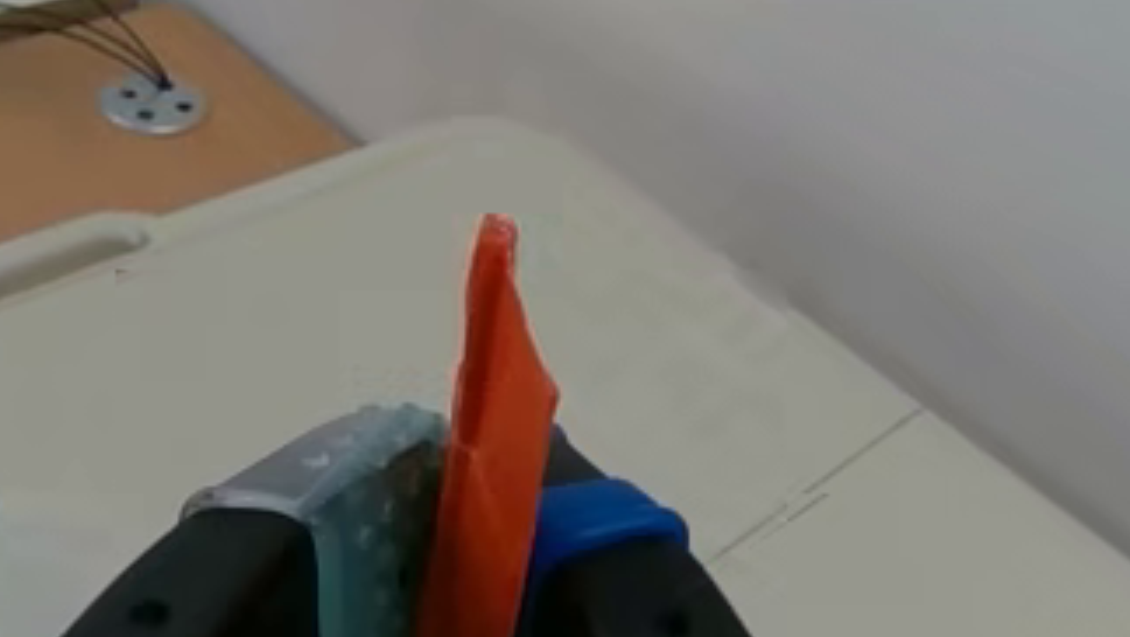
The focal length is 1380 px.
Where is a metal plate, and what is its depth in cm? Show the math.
Pixel: (138, 106)
Opposite edges: (100, 94), (202, 118)
Apparent size = sqrt((202 - 100)^2 + (118 - 94)^2) = 105 px
Actual size ≈ 7.8 cm
Depth = focal length * actual size / apparent size = 1380 * 7.8 / 105 = 102.5 cm
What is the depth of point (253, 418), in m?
0.529
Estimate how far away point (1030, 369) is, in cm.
73.3
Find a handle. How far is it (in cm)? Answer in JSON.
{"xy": [54, 253], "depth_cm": 57.4}
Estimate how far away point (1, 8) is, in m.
1.054
